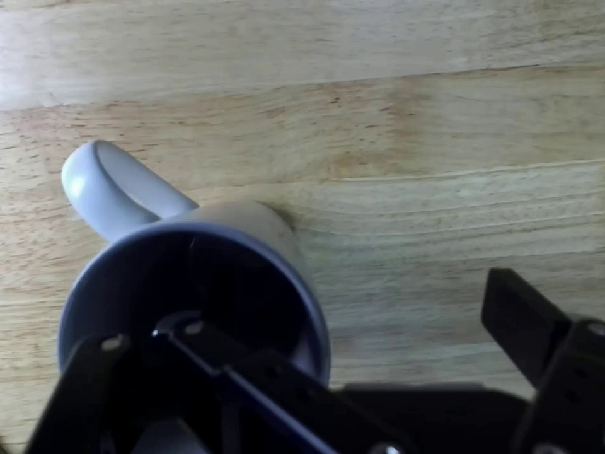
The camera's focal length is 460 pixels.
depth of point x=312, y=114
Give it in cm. Roughly 25.2 cm.
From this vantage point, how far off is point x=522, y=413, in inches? Roughly 3.6 in.
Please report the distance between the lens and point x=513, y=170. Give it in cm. Roughly 26.0 cm.
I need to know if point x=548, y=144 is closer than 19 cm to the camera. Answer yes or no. No.
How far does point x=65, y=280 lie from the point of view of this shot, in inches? Roughly 10.5 in.
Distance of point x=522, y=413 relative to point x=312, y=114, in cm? Roughly 19.1 cm.
